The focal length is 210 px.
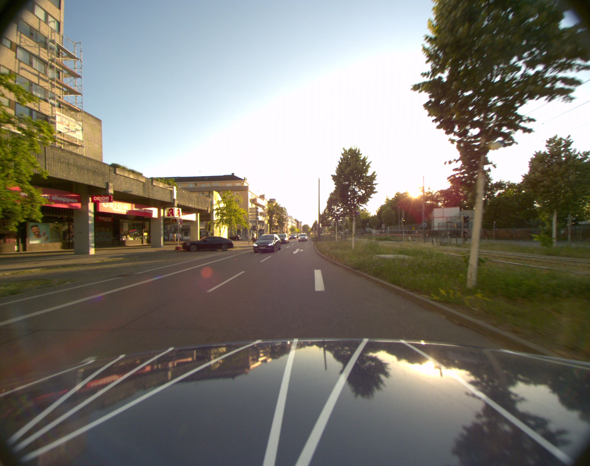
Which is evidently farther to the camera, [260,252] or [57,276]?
[260,252]

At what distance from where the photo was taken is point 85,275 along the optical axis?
937 cm

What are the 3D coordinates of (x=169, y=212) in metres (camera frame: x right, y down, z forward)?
(-13.32, -2.35, 21.81)

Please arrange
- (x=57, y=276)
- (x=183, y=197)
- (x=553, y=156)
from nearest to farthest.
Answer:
(x=57, y=276) → (x=553, y=156) → (x=183, y=197)

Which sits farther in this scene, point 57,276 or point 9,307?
point 57,276

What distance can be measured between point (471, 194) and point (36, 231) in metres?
27.8

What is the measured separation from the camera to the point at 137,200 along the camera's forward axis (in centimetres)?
2240

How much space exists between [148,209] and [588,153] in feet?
109

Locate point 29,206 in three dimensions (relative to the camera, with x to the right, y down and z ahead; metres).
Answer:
(-8.96, -0.97, 6.95)

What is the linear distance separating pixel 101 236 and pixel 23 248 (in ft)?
19.3

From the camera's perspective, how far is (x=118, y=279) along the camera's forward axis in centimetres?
882

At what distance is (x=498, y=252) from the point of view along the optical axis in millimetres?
14011

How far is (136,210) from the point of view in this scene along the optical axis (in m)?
19.2

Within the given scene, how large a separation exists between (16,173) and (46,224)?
55.1 feet

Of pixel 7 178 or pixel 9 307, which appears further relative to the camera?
pixel 7 178

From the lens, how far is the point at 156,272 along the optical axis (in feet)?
33.5

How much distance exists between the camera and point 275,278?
766cm

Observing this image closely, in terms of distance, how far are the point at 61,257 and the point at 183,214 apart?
12.9 metres

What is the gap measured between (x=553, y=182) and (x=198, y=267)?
72.8 ft

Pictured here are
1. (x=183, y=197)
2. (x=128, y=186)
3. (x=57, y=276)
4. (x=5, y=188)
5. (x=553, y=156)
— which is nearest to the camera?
(x=5, y=188)

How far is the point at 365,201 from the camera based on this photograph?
14175mm

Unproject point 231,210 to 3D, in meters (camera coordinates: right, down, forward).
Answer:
(-7.95, -3.04, 25.31)

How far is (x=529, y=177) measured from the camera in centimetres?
1389
